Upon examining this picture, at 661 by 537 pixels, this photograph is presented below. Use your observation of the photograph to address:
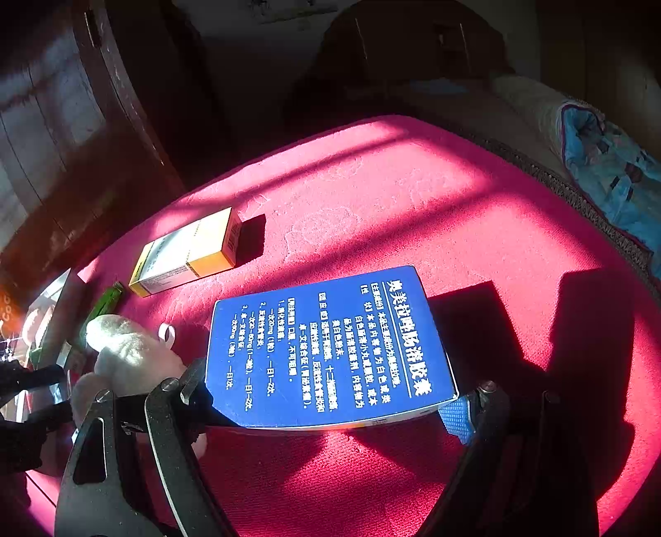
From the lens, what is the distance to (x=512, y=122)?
757 mm

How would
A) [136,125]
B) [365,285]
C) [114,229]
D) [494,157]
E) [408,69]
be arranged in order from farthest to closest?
[408,69] → [114,229] → [136,125] → [494,157] → [365,285]

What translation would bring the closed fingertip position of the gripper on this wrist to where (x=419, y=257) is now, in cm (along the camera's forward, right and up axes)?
(2.1, 5.6, 4.4)

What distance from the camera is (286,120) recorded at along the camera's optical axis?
1190mm

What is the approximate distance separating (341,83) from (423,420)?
1628 millimetres

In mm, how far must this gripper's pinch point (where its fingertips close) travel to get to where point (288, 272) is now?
61

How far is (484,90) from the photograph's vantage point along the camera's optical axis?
1110mm

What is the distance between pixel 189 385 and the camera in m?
0.07

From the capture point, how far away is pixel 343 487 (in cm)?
8.1

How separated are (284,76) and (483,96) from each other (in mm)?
1188

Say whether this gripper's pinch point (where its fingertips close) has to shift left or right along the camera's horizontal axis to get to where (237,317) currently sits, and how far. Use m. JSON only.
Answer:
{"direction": "left", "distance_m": 0.034}

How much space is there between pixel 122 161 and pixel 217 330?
343 millimetres

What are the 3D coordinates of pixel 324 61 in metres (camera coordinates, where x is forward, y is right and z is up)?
(1.156, -0.018, 1.253)

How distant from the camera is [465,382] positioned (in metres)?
0.07

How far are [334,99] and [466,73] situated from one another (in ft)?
3.76

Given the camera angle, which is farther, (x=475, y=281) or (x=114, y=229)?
(x=114, y=229)

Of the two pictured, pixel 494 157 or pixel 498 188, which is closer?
pixel 498 188

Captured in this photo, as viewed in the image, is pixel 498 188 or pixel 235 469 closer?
pixel 235 469

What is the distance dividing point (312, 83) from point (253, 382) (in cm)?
164.9

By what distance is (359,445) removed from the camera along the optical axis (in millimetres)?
93

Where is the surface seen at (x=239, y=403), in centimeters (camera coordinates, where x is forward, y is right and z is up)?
(6.7, -2.7, -4.1)

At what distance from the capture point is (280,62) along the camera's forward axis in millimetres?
1102

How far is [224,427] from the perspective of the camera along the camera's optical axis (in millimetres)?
65

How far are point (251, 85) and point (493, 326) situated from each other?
1611 millimetres

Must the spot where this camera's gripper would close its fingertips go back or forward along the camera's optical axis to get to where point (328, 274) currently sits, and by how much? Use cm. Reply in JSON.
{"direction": "forward", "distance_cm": 3.2}

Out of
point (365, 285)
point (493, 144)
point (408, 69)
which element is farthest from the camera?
point (408, 69)

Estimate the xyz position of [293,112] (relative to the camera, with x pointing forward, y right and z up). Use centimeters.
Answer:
(120.6, -18.8, 86.8)
